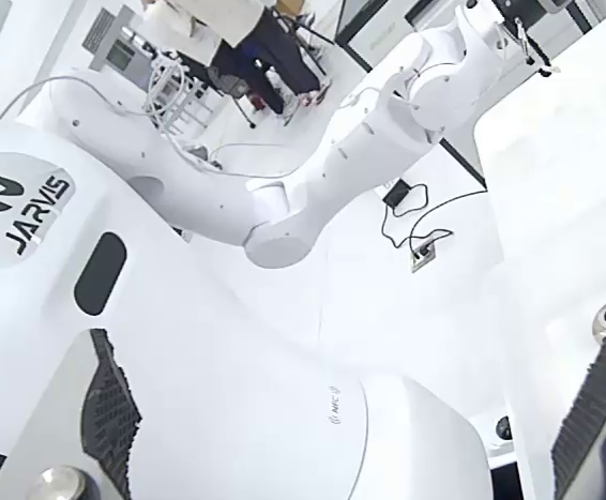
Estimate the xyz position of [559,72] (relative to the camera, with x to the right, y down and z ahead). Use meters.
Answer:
(0.364, -0.259, 0.722)

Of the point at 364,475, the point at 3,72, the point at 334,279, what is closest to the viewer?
the point at 364,475

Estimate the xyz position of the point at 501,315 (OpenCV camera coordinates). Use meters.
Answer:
(0.220, 0.074, 0.559)

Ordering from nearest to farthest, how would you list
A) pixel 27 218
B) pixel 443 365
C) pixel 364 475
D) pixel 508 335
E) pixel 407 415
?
pixel 27 218 → pixel 364 475 → pixel 407 415 → pixel 508 335 → pixel 443 365

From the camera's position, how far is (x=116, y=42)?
5.864m

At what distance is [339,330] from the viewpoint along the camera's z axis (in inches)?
81.29

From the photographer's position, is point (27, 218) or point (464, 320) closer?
point (27, 218)

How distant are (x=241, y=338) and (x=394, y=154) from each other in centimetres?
29.8

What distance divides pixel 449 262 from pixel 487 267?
0.625ft

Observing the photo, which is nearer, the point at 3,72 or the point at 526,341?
the point at 526,341

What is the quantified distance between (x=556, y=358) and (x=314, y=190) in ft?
1.165

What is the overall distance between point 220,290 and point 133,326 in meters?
0.104

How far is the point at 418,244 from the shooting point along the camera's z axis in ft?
6.216

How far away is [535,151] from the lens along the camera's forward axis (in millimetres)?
667

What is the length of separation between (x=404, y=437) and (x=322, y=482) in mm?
92

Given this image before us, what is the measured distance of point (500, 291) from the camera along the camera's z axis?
582 millimetres

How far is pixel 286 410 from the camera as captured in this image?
42.7 centimetres

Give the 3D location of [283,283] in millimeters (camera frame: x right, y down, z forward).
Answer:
(-125, 184, 2776)

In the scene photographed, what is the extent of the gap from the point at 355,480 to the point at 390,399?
0.306ft

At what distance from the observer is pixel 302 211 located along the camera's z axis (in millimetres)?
687

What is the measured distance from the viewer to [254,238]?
70.1 centimetres

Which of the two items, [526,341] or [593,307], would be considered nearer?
[593,307]

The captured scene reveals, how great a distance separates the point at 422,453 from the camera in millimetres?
468
